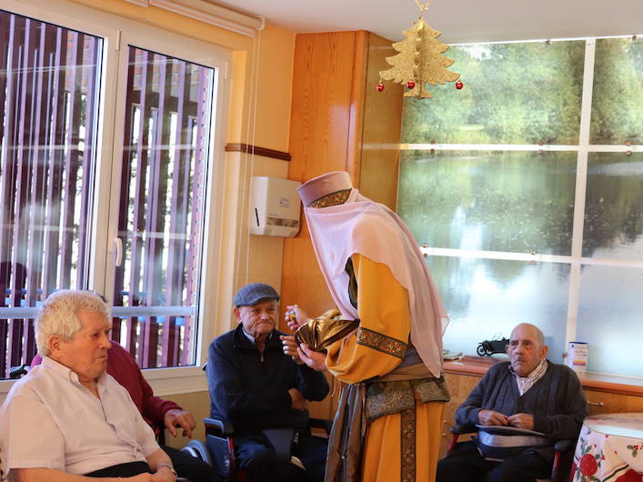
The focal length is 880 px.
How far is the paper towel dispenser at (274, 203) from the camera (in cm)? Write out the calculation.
Opposite edges: (274, 177), (274, 237)
Physical span ≈ 33.8 cm
Span in pixels = 237 − 177 = 60 px
Distance from the camera = focal length × physical span ÷ span in pixels = 880 × 33.8 ÷ 60 = 495.7 cm
